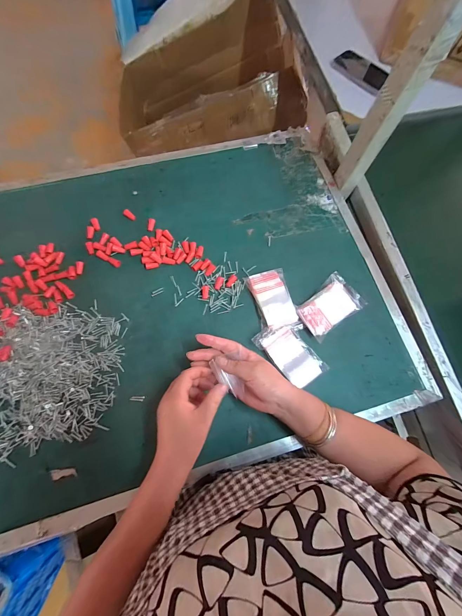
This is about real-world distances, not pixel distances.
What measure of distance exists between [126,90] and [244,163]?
3.068 ft

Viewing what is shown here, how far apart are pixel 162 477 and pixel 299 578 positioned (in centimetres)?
17.7

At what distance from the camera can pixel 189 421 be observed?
0.325 metres

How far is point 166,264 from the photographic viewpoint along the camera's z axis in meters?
0.475

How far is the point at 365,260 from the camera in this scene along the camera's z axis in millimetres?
503

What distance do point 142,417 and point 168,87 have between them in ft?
4.458

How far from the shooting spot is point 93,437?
395mm

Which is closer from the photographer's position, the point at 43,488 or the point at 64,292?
the point at 43,488

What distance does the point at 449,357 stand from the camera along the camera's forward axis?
437 millimetres

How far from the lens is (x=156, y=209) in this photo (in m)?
0.517

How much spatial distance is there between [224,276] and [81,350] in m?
0.266

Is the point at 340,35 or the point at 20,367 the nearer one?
the point at 20,367

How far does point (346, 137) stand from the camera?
56.4 cm

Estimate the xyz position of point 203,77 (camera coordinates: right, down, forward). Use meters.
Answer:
(-0.117, -0.996, 1.147)

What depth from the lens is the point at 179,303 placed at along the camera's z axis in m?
0.457

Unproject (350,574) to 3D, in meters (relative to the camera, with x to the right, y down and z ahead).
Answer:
(0.082, 0.183, 0.183)

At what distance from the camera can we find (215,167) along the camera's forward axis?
1.793 ft

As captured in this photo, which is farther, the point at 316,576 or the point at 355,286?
the point at 355,286

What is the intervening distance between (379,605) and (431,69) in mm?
549

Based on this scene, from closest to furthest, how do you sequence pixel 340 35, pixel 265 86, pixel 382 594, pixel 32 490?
pixel 382 594 → pixel 32 490 → pixel 340 35 → pixel 265 86

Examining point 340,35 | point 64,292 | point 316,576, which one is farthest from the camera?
point 340,35

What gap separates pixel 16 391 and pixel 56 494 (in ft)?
0.525

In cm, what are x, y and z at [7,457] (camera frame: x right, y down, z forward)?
(-32.1, 21.4, 38.2)
